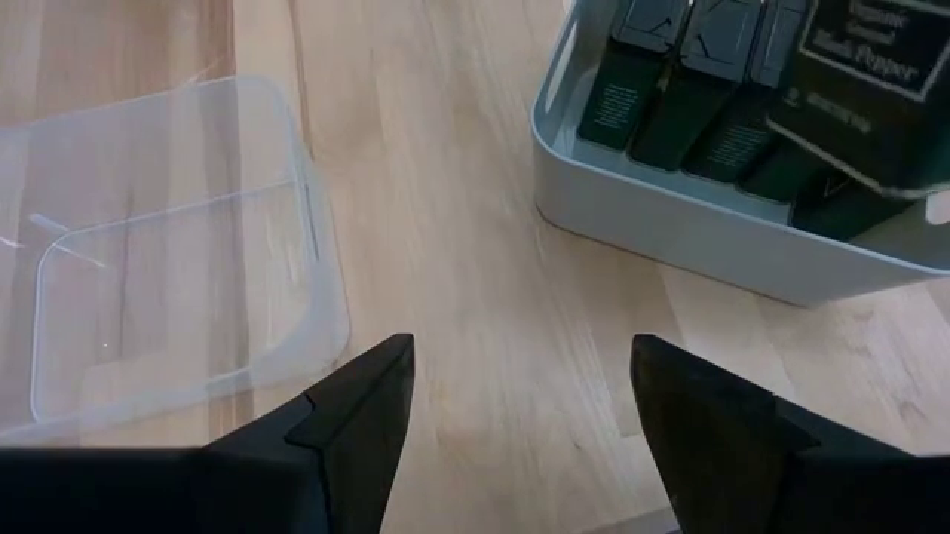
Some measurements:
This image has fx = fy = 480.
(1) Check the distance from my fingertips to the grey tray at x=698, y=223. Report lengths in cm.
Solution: Approximately 14.4 centimeters.
